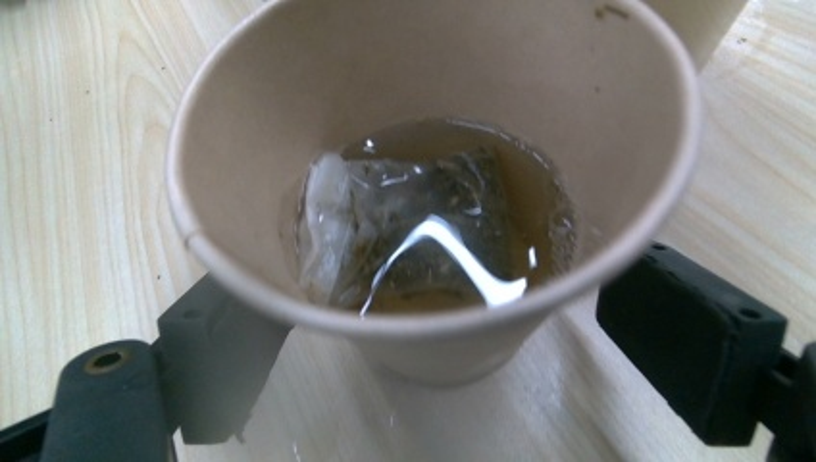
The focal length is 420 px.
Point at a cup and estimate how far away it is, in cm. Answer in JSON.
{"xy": [568, 72], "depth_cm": 7.8}
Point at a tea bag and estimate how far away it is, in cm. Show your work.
Pixel: (372, 197)
Endpoints: (297, 232), (508, 224)
Span in pixels = √((508 − 297)² + (232 − 224)²) = 211 px
Actual span ≈ 4.6 cm
Distance from the camera = focal length × actual span / span in pixels = 420 × 4.6 / 211 = 9.2 cm
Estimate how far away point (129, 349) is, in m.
0.063
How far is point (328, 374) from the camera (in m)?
0.121
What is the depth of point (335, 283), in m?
0.084
